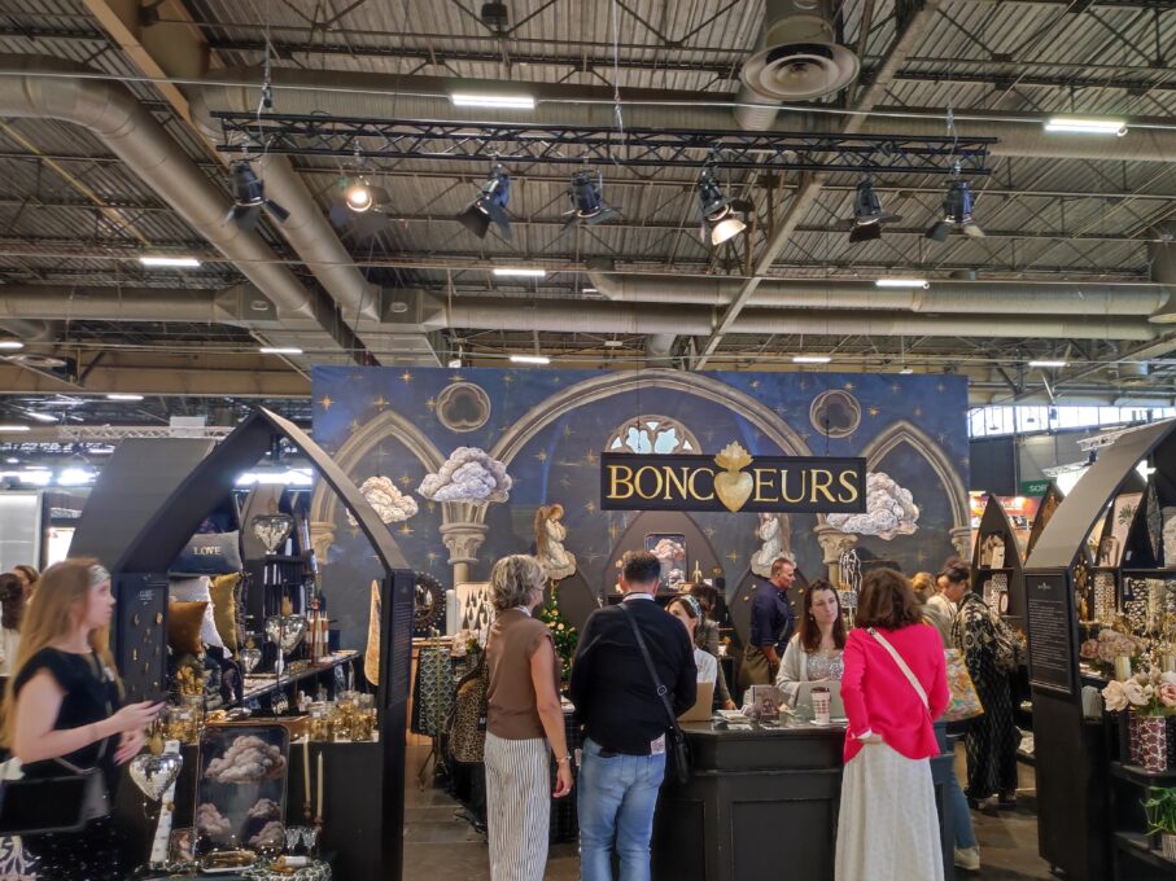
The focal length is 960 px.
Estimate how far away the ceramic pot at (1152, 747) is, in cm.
458.7
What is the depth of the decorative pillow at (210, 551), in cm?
530.0
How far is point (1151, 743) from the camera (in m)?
4.531
